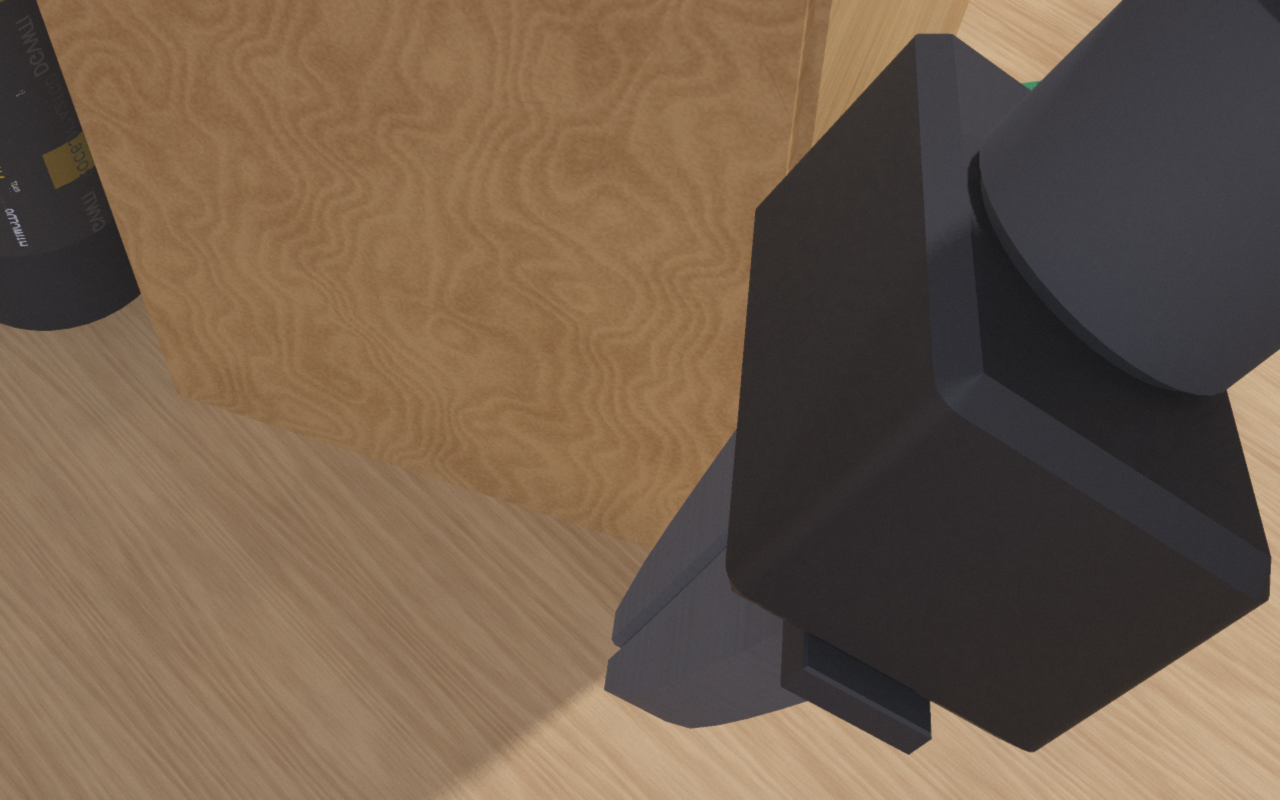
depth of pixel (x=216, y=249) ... 0.48 metres
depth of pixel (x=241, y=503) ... 0.54 metres
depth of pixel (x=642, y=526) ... 0.52 metres
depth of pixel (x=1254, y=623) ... 0.51 metres
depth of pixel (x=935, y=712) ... 0.49 metres
